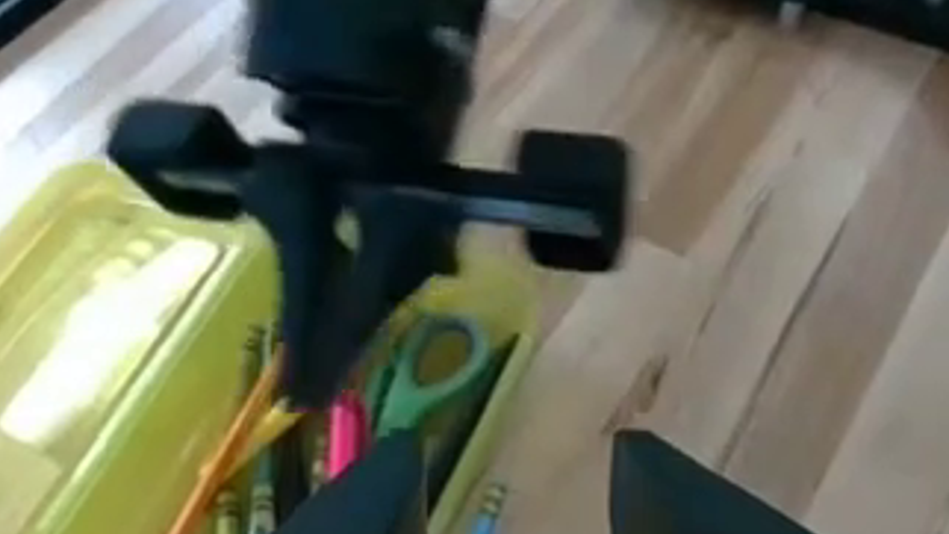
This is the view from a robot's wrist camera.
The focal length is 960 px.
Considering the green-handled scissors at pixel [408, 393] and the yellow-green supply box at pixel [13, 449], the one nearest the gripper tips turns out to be the green-handled scissors.
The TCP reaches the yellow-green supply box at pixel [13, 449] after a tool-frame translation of 20.8 cm to the left, 15.1 cm down and 29.0 cm forward.
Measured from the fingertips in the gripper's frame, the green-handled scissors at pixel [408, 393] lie 2.7 cm to the left, 12.4 cm down and 29.3 cm forward.
